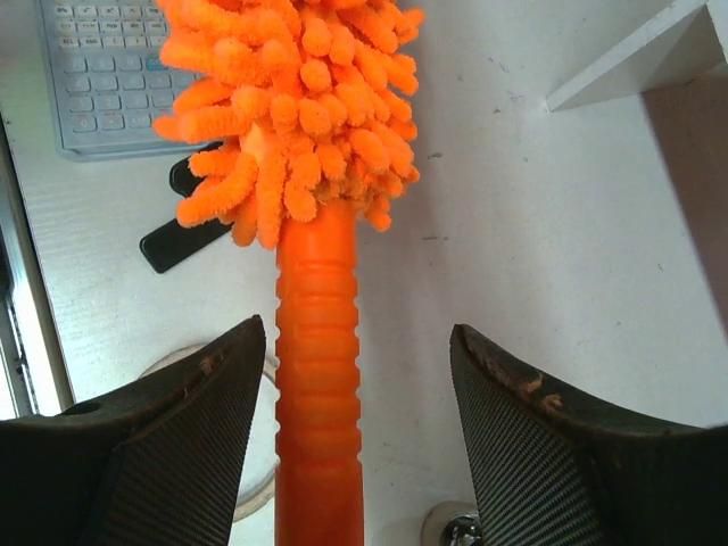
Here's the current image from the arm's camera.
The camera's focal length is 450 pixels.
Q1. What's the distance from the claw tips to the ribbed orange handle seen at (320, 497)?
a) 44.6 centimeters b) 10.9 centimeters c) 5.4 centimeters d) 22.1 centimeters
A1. c

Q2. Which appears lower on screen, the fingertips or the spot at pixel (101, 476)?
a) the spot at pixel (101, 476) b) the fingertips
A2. a

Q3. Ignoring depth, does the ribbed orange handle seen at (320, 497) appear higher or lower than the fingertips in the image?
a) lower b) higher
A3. a

